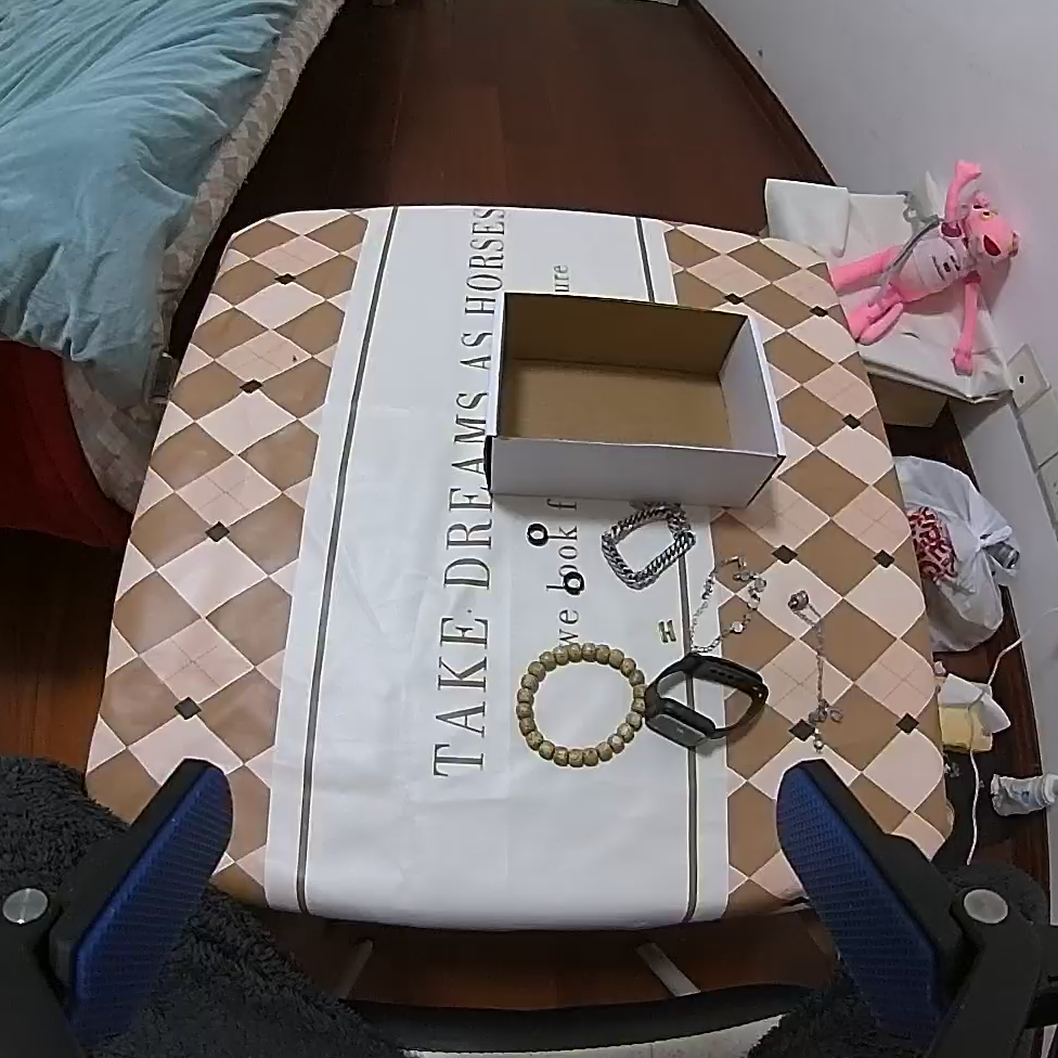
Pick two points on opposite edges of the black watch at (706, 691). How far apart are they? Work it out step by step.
Actual span ≈ 5.5 cm
Edges: (685, 746), (720, 658)
Span in pixels = √((720 − 685)² + (746 − 658)²) = 95 px
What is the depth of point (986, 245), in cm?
66.8
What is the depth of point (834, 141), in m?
1.12
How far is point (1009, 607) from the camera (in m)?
0.80
